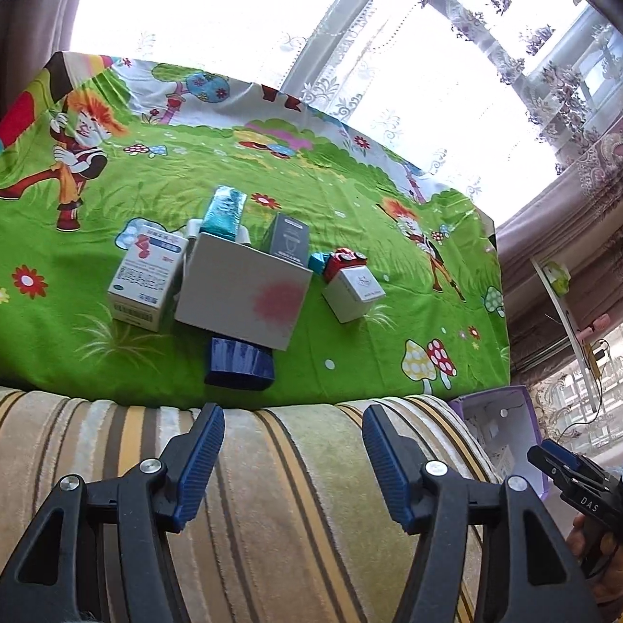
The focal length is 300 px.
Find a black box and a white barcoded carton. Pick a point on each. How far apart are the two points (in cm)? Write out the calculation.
Black box: at (287, 238), depth: about 27.3 cm
White barcoded carton: at (141, 284), depth: about 18.2 cm
Difference across the image: about 11.3 cm
Depth difference = 27.3 - 18.2 = 9.1 cm
Straight-line distance = sqrt(difference across the image^2 + depth difference^2) = sqrt(11.3^2 + 9.1^2) = 14.5 cm
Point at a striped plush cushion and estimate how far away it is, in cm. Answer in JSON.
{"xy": [292, 524], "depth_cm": 11.8}
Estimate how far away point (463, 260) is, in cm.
53.7
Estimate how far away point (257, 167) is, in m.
0.397
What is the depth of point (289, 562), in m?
0.102
